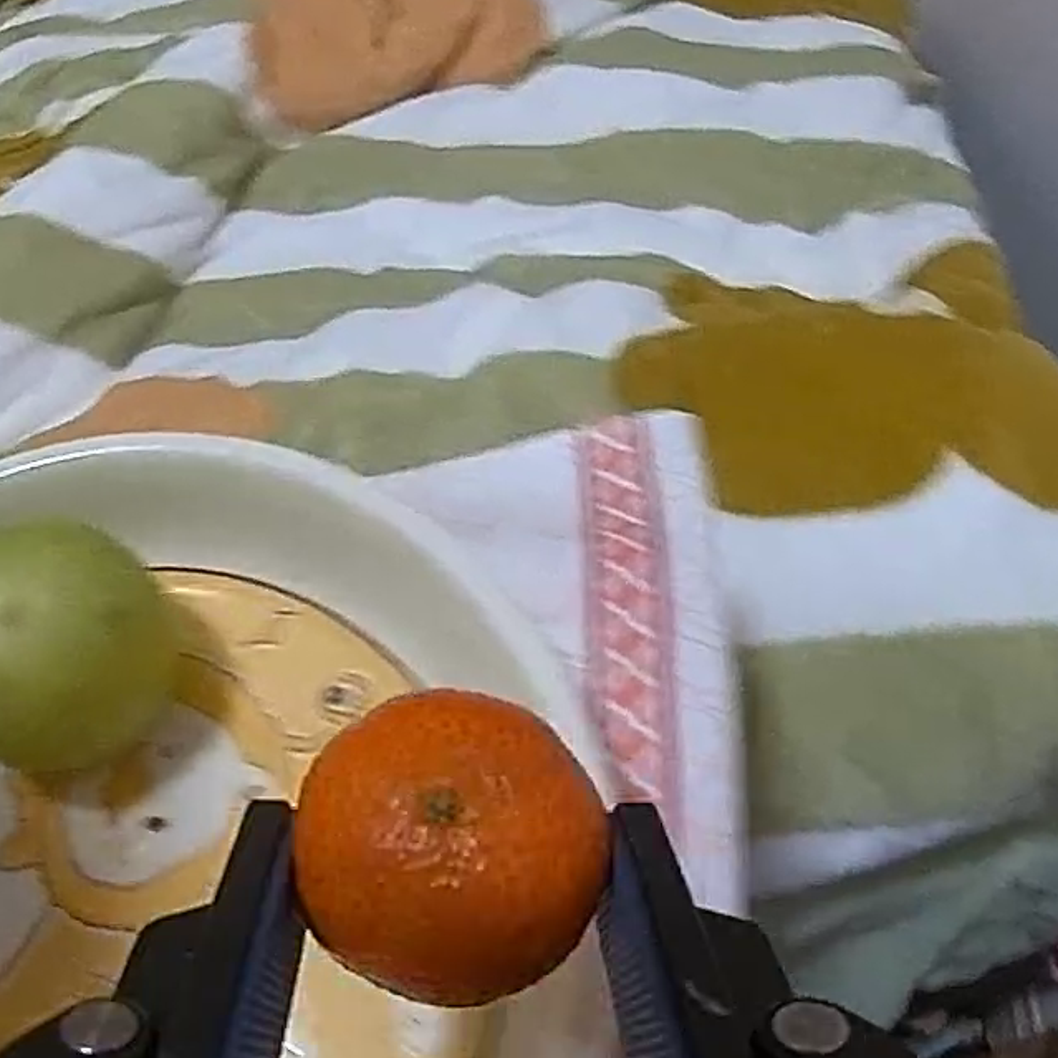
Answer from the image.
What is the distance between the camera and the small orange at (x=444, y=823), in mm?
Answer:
103
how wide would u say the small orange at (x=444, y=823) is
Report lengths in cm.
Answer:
3.4
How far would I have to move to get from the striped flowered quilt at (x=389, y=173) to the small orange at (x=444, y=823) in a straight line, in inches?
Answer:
23.6
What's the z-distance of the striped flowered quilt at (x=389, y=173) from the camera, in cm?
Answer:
62.5
